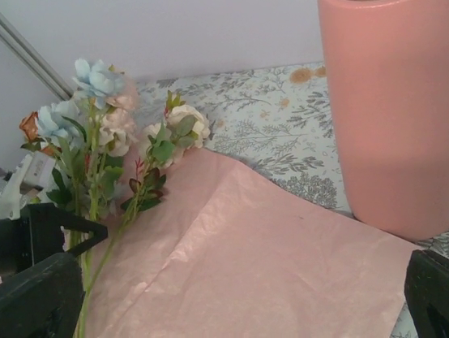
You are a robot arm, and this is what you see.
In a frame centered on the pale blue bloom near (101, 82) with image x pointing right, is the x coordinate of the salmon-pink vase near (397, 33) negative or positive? positive
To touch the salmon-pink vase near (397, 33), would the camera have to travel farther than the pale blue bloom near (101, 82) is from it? no
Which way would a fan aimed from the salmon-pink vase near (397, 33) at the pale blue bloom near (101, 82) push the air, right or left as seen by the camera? left
